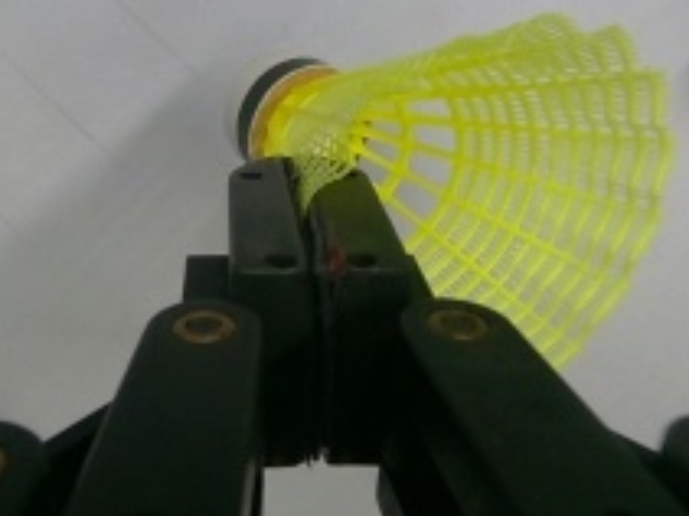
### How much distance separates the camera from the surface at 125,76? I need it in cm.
17.4 centimeters

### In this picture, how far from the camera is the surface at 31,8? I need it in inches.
6.7 inches

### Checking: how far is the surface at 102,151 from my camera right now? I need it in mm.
173 millimeters

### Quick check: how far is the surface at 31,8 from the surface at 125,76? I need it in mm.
29 millimeters

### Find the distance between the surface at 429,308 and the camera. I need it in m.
0.085 meters

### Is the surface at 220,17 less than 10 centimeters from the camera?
nope

